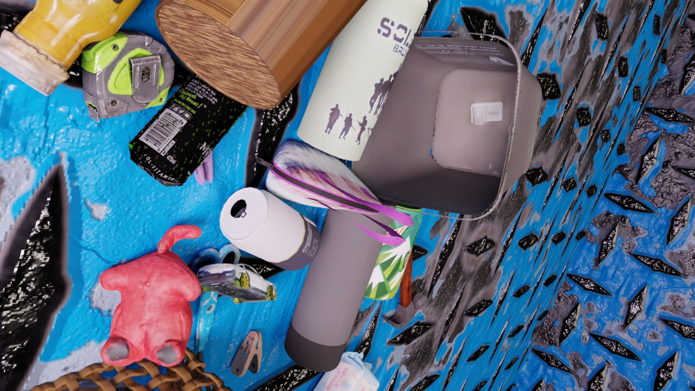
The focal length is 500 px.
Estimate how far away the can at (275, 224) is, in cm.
53.7
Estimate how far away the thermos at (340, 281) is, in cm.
66.6
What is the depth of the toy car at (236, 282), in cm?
53.5
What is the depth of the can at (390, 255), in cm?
72.6
